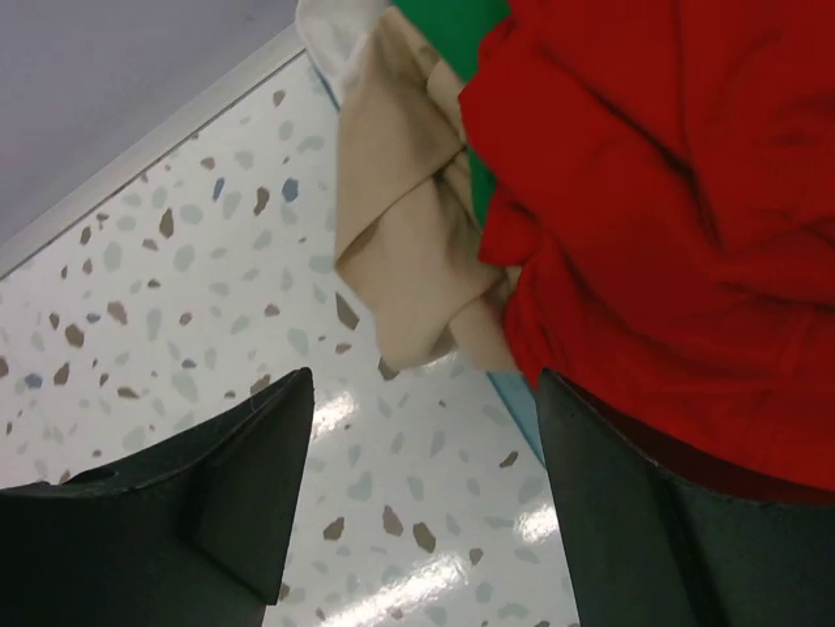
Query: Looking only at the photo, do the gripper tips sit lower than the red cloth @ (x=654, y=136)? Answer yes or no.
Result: Yes.
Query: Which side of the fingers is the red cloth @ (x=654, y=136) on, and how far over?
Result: 7.5 centimeters to the right.
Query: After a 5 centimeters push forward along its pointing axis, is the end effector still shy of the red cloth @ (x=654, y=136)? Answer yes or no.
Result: Yes.
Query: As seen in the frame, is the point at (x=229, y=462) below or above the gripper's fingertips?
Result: Below.
